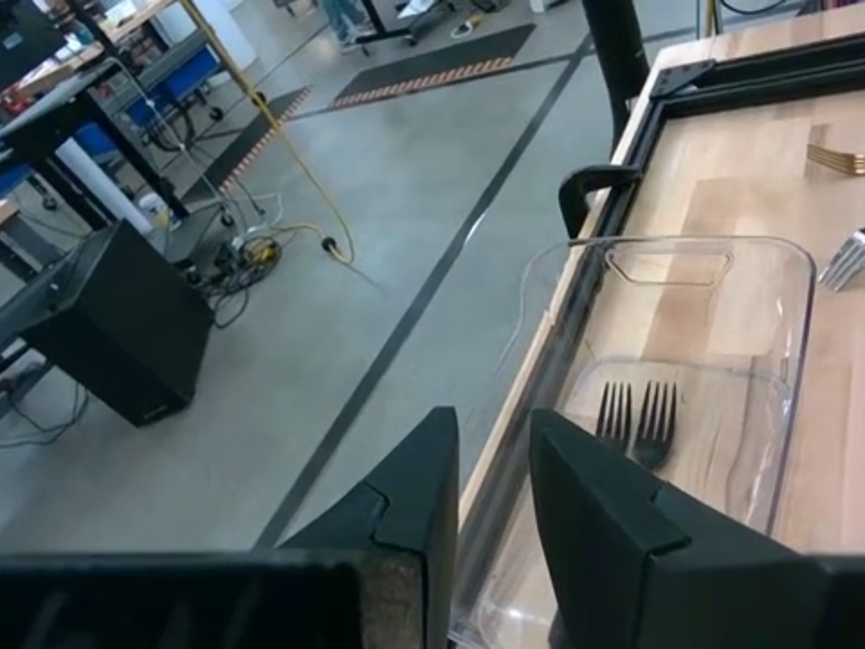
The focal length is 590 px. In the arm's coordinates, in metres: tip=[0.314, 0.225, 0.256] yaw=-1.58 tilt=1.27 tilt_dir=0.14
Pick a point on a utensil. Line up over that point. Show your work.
Utensil: at (862, 249)
Where the gripper would land: below the picture
Gap right in the picture ≈ 0.201 m
Gap up in the picture ≈ 0.277 m
Picture right, in the arm's axes = (cos(yaw), sin(yaw)) = (cos(-1.58), sin(-1.58)) = (-0.009, -1.000)
Picture up, in the arm's axes = (-sin(yaw), cos(yaw)) = (1.000, -0.009)
Move = gap right * picture right + gap up * picture up = 0.201 * (-0.009, -1.000) + 0.277 * (1.000, -0.009) = (0.275, -0.203) m
New position = tip + move = (0.314, 0.225) + (0.275, -0.203) = (0.589, 0.022) m
Length of the move = sqrt(0.275^2 + (-0.203)^2) = 0.342 m
Lined up to begin with (within 0.02 m)? 0.342 >= 0.02, so no
